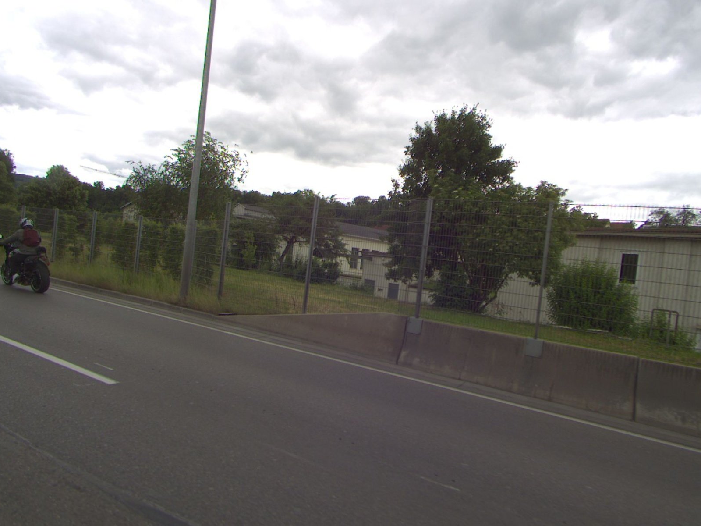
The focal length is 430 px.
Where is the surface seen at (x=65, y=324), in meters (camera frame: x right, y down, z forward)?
(-4.87, 1.02, 7.49)

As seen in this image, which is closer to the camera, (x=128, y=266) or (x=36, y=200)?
(x=128, y=266)

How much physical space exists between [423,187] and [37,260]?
41.4ft

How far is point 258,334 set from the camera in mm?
8858

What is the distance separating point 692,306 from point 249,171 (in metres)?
39.7

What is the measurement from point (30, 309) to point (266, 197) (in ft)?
58.6

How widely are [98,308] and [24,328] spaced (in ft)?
9.21

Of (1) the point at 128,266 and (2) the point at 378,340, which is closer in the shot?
(2) the point at 378,340

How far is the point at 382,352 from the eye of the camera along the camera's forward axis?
25.1ft

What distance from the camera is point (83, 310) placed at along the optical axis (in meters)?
8.95

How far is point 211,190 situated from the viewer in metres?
43.8

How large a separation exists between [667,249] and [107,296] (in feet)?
71.9

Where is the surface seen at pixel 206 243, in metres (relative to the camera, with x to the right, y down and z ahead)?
(-4.51, -0.58, 13.68)

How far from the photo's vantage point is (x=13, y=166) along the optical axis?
76.6 m

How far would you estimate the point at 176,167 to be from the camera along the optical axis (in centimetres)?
4517

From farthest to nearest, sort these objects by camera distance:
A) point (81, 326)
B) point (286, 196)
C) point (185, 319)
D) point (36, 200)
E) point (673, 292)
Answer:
1. point (36, 200)
2. point (286, 196)
3. point (673, 292)
4. point (185, 319)
5. point (81, 326)

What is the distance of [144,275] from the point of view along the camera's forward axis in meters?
12.9

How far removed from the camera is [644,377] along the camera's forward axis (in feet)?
19.2

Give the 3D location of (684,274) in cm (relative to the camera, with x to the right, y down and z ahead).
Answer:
(1451, 47, 1847)

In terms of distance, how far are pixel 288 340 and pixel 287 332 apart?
0.89 feet

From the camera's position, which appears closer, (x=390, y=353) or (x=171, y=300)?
(x=390, y=353)

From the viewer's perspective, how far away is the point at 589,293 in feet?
39.2

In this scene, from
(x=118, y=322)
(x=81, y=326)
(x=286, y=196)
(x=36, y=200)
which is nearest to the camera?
(x=81, y=326)
